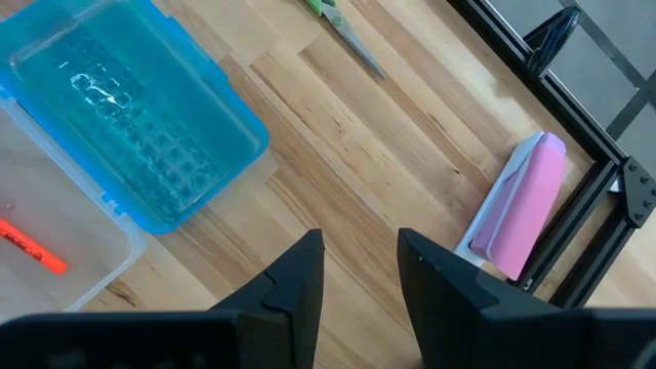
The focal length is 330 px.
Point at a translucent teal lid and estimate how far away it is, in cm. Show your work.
Location: (110, 76)
Edges: (65, 150), (187, 35)
Span in pixels = √((187 − 65)² + (150 − 35)²) = 168 px
Real span ≈ 15.1 cm
Depth = focal length × real span ÷ span in pixels = 330 × 15.1 ÷ 168 = 29.7 cm
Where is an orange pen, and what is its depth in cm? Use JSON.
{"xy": [12, 235], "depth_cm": 27.4}
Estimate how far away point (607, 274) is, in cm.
39.8
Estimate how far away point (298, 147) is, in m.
0.340
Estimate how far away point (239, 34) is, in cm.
34.2
